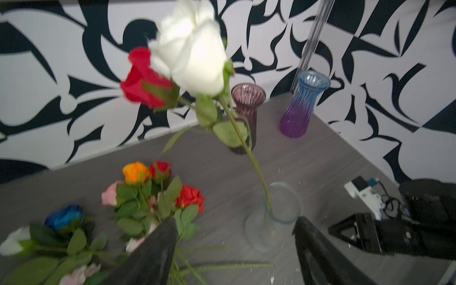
Applying a synthetic depth-of-field filter focused right near the lens, which would lose less detail, the red bloom at [145, 79] or the white rose at [192, 54]?
the white rose
For a time-of-flight sensor at the lens, would the red bloom at [145, 79] or the white rose at [192, 54] return its echo later? Answer the white rose at [192, 54] or the red bloom at [145, 79].
the red bloom
A stop to keep the red bloom at [145, 79] from being dragged toward the gripper should go on which side of the red bloom at [145, 79], left or right, in the camera's view?
right
